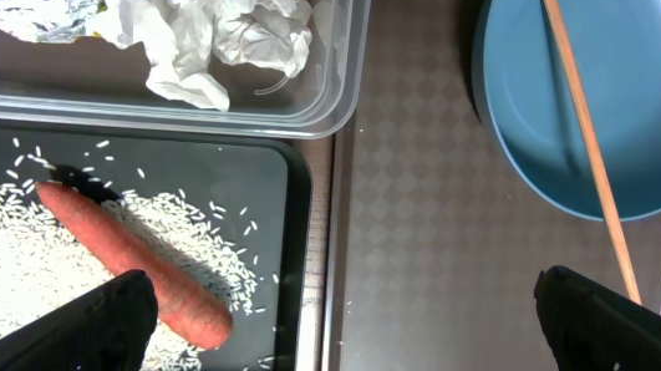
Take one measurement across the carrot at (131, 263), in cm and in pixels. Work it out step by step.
Real span ≈ 13.3 cm
Opposite edges: (36, 187), (226, 339)
Apparent span = √((226 − 36)² + (339 − 187)²) = 243 px
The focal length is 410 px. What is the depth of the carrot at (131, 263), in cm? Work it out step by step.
Distance = focal length × real span ÷ apparent span = 410 × 13.3 ÷ 243 = 22.4 cm
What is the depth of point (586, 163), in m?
0.293
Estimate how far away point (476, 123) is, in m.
0.277
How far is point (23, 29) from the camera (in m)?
0.186
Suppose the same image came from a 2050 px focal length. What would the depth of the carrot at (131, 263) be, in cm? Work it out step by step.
Distance = focal length × real span ÷ apparent span = 2050 × 13.3 ÷ 243 = 112.2 cm
